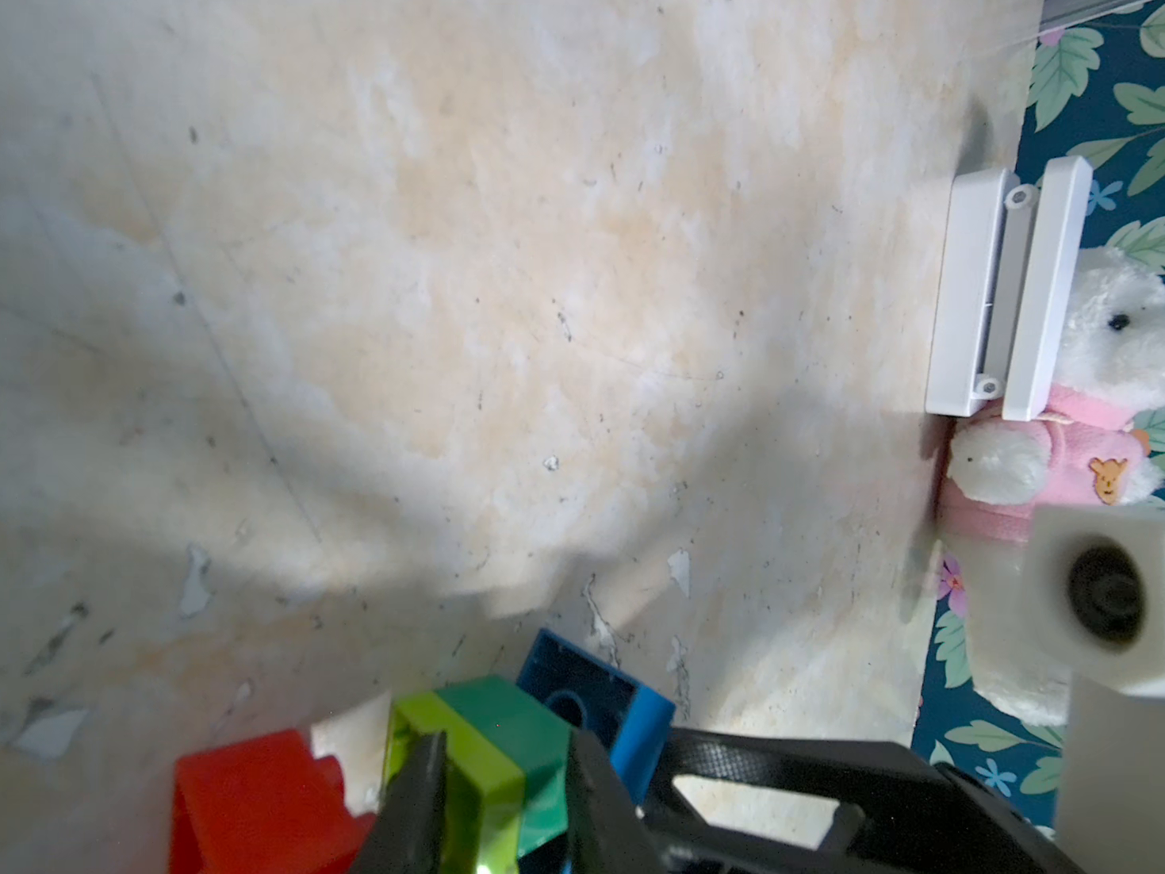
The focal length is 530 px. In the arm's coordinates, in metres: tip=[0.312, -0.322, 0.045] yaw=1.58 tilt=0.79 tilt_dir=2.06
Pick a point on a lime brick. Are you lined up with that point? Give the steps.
Lime brick: pixel (480, 763)
Where the gripper would land if lowered vertically: (512, 759)
Gap right in the picture ≈ -0.006 m
Gap up in the picture ≈ 0.001 m
Picture right, in the arm's axes = (cos(yaw), sin(yaw)) = (cos(1.58), sin(1.58)) = (-0.009, 1.000)
Picture up, in the arm's axes = (-sin(yaw), cos(yaw)) = (-1.000, -0.009)
Move = gap right × picture right + gap up × picture up = -0.006 × (-0.009, 1.000) + 0.001 × (-1.000, -0.009) = (-0.001, -0.006) m
Goal = tip + move = (0.312, -0.322) + (-0.001, -0.006) = (0.311, -0.328) m
Distance to move = √((-0.001)² + (-0.006)²) = 0.006 m
Lined up (within 0.02 m)? 0.006 < 0.02, so yes
